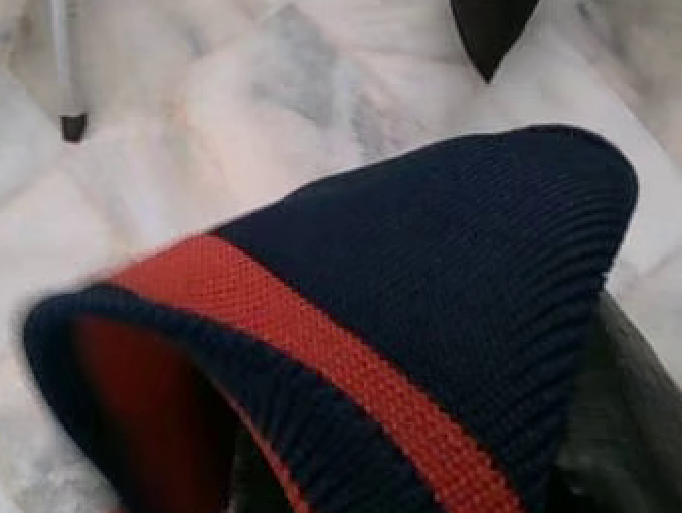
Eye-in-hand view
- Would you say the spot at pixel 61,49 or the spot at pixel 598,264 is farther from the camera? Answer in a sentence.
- The spot at pixel 61,49 lies farther out.
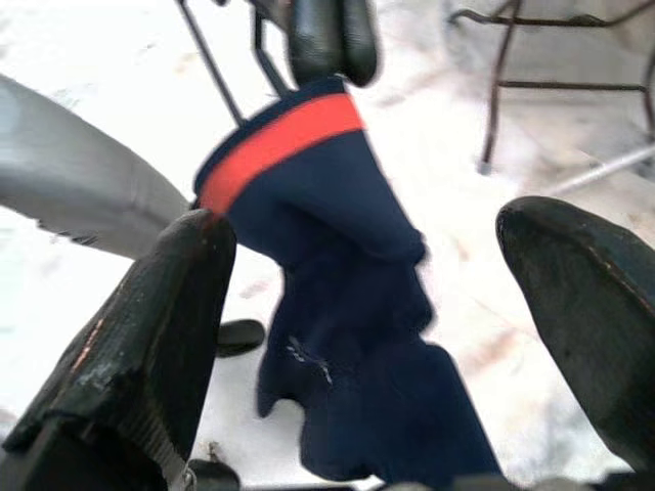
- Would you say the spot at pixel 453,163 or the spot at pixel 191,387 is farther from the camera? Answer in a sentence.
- The spot at pixel 453,163 lies farther out.
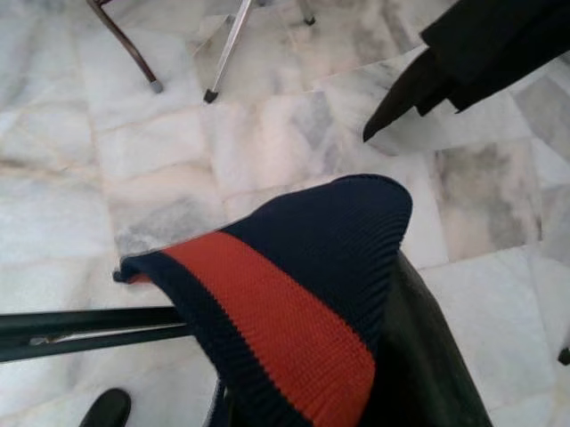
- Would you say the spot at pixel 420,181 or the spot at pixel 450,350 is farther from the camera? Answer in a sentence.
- The spot at pixel 420,181 lies farther out.
